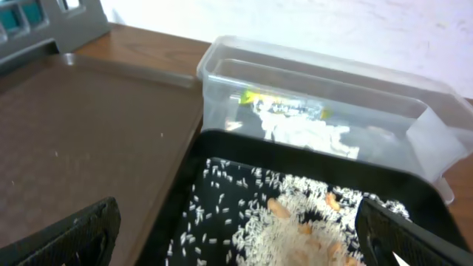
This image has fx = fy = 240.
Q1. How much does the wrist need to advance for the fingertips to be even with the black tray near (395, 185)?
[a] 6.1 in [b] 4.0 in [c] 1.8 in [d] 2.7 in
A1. [a]

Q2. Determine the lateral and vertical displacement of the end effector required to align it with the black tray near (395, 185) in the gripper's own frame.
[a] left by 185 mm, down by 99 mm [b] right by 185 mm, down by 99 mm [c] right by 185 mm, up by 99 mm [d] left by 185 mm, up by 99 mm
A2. [b]

